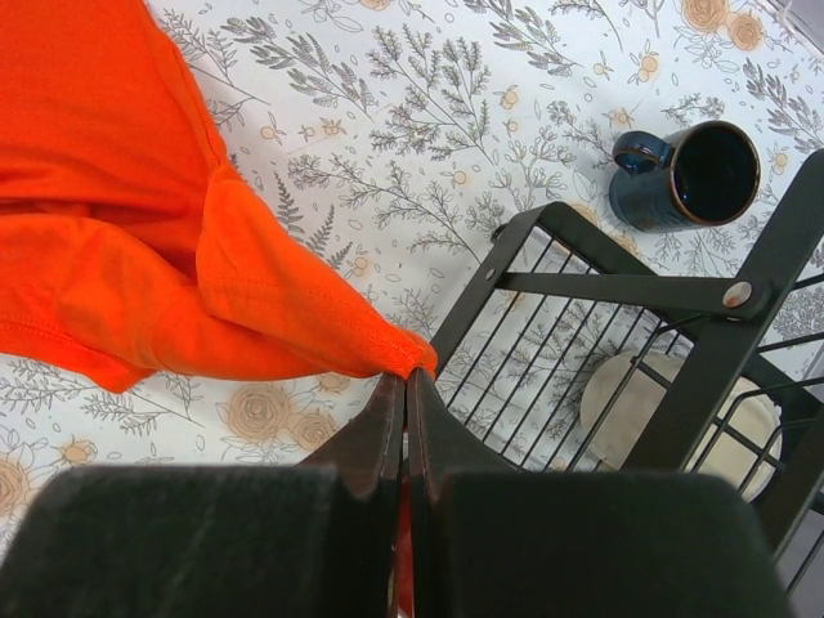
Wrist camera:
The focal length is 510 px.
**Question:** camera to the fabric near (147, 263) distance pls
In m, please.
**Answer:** roughly 0.278 meters

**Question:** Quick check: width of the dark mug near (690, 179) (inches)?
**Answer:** roughly 2.3 inches

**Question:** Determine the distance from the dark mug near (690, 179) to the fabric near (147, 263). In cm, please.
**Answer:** roughly 35.9 centimeters

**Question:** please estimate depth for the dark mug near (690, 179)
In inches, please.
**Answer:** roughly 14.0 inches

